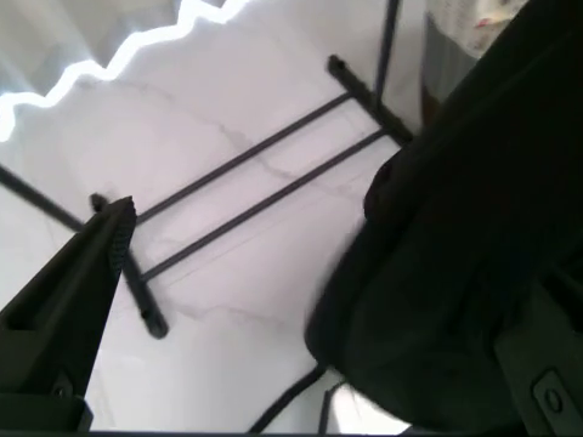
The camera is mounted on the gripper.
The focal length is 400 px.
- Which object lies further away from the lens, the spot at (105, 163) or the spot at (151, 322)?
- The spot at (105, 163)
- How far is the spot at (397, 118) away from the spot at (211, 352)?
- About 705 millimetres
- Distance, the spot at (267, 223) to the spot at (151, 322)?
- About 340 millimetres
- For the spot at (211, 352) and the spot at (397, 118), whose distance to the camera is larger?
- The spot at (397, 118)
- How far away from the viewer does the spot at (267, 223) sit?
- About 934 millimetres
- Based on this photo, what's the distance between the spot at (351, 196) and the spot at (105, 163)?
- About 649 millimetres
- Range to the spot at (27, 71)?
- About 970 millimetres
